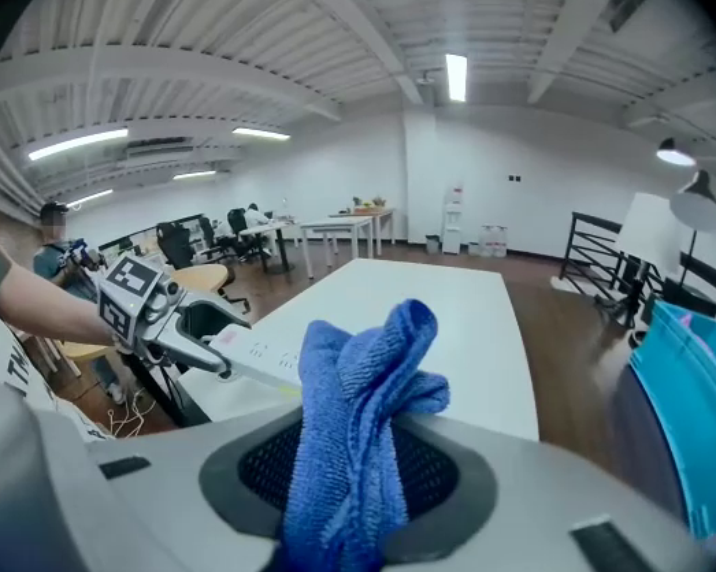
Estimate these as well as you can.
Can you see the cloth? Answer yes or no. Yes
